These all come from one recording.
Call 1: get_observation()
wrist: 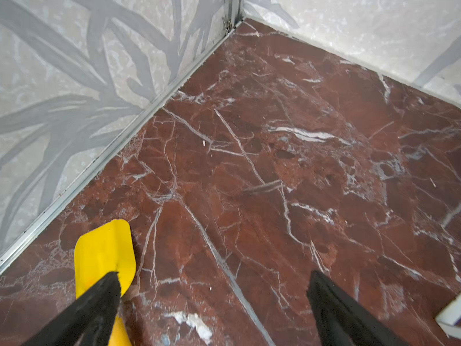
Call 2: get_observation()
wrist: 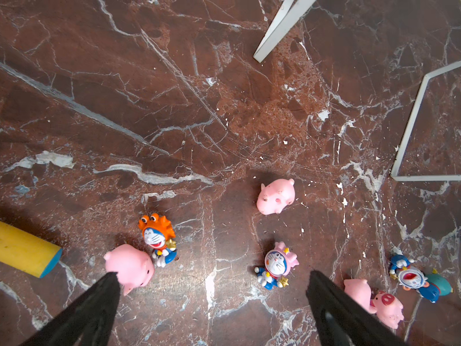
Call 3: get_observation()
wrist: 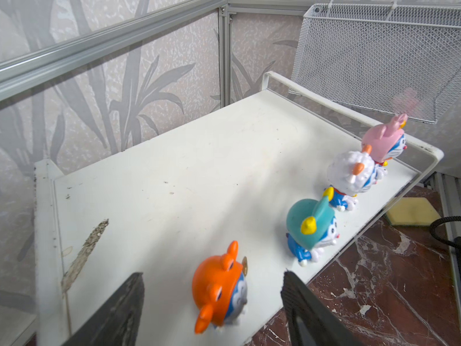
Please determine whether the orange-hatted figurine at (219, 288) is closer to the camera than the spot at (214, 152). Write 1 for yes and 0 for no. 1
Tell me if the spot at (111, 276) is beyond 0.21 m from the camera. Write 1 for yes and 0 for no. 0
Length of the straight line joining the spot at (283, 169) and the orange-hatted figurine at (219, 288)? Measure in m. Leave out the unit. 0.132
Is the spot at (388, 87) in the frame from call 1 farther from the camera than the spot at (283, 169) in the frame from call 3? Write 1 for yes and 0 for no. 1
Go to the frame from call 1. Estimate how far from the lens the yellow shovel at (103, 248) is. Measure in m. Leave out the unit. 0.213
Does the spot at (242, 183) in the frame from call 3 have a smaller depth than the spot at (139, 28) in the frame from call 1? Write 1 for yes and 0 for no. 1
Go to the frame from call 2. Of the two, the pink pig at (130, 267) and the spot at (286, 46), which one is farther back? spot at (286, 46)
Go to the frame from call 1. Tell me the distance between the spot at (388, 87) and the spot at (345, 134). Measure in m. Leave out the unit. 0.133
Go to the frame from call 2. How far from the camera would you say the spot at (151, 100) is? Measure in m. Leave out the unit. 0.210
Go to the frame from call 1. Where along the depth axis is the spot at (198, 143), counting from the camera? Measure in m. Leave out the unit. 0.293
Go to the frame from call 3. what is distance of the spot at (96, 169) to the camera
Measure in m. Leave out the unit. 0.189
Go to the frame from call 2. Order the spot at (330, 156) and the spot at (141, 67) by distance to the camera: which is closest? spot at (141, 67)
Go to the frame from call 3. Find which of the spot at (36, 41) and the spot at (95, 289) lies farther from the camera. spot at (36, 41)
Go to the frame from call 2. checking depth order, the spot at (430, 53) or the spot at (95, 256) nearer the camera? spot at (95, 256)
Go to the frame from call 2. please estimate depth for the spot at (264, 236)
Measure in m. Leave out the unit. 0.254
